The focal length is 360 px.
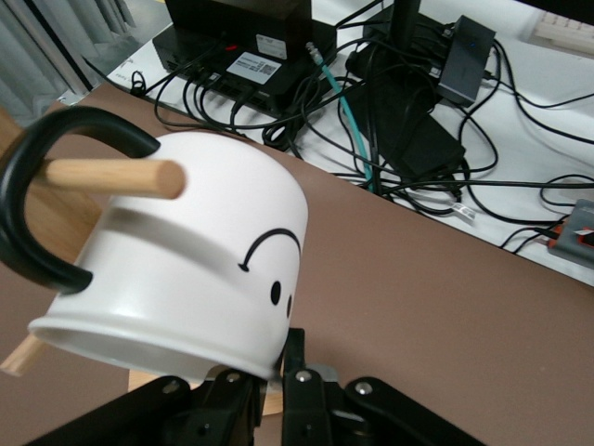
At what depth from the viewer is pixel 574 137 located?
0.486m

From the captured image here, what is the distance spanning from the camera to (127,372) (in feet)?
1.239

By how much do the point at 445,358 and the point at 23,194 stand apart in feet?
1.244

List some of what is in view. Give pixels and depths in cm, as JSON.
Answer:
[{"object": "wooden peg", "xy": [111, 176], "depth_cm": 9.6}]

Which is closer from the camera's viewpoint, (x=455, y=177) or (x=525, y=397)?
(x=525, y=397)

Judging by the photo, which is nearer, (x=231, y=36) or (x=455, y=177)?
(x=455, y=177)

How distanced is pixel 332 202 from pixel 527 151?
28.9 cm

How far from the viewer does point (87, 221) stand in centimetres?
16.6

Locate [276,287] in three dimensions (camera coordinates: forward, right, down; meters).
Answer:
(0.132, -0.009, 0.022)

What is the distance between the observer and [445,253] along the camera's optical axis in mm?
422

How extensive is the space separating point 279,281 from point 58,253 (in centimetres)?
10.3

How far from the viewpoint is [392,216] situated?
448 millimetres

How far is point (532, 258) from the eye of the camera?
1.390 feet

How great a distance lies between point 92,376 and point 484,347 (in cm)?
41.2

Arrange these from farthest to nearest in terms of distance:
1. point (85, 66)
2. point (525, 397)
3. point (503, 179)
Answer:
point (85, 66)
point (503, 179)
point (525, 397)

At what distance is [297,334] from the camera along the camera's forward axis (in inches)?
6.10

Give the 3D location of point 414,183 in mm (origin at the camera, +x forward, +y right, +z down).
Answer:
(461, 147, -56)

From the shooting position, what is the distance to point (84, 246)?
0.411 ft
